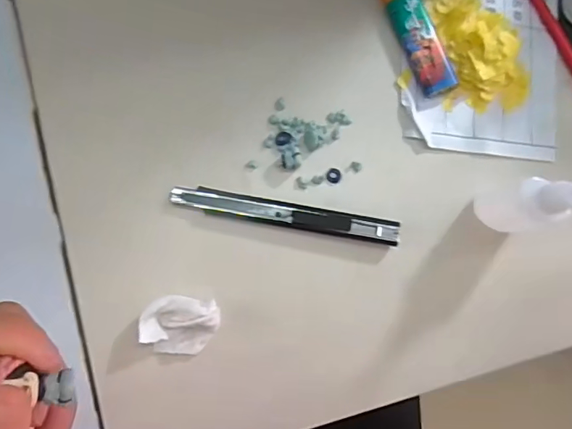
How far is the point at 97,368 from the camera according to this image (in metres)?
0.26

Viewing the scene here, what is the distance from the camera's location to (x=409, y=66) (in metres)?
0.31

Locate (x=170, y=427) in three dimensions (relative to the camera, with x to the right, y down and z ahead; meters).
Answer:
(-0.063, 0.117, 0.267)

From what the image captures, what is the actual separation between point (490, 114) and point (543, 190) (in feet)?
0.26

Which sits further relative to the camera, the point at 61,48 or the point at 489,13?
the point at 489,13

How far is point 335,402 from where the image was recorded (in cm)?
27.9

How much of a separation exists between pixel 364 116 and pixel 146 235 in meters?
0.15

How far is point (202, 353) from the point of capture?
27.2cm

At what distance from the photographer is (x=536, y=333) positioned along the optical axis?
0.956 feet

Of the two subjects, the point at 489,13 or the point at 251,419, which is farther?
the point at 489,13

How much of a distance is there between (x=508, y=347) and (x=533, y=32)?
209 millimetres

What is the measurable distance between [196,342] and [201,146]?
4.47 inches

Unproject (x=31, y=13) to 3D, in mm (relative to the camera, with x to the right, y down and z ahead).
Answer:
(-146, -116, 278)

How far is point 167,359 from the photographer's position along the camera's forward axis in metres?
0.27

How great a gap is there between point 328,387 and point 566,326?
149 mm

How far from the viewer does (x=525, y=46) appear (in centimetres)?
32.8

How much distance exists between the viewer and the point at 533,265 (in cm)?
30.3

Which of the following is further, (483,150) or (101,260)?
(483,150)

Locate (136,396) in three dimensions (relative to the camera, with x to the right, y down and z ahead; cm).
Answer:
(-8.2, 10.0, 26.5)

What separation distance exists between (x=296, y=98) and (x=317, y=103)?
14mm

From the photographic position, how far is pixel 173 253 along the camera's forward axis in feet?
0.91
